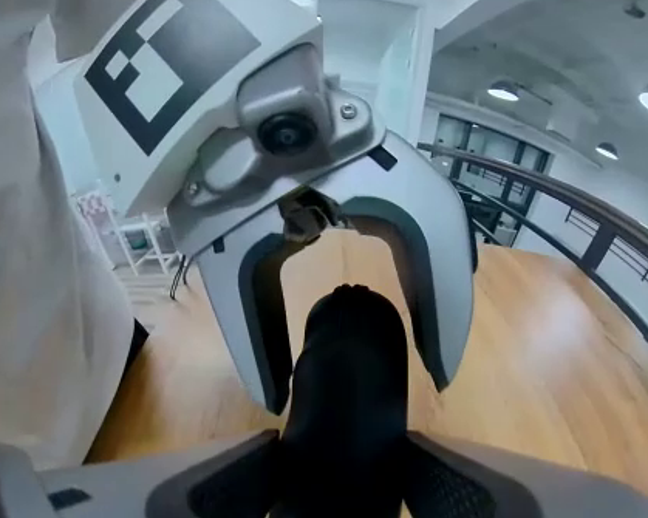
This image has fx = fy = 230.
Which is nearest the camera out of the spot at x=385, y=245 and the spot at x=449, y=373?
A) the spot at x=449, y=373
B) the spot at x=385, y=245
A)
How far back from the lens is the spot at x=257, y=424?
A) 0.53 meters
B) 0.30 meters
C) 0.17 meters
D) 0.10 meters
C)
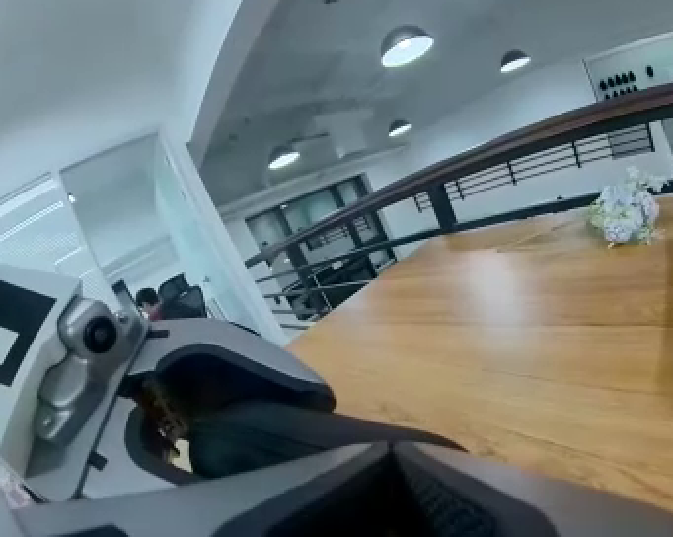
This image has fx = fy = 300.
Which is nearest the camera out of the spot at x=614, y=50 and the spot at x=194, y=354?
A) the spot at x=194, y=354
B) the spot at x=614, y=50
A)
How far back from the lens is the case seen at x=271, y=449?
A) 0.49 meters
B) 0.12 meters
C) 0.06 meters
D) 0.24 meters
B)
